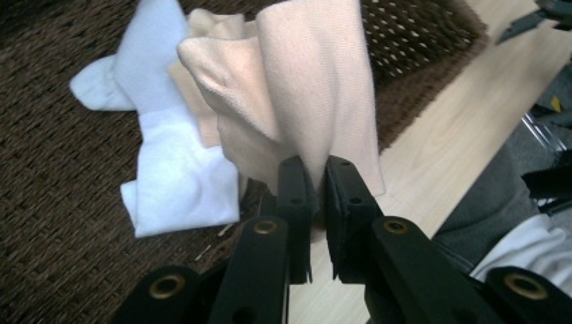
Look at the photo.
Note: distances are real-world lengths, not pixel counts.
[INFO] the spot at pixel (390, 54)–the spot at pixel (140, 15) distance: 8.5 in
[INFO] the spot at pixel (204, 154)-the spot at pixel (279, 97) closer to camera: the spot at pixel (279, 97)
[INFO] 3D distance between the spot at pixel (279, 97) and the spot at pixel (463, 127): 12.8 in
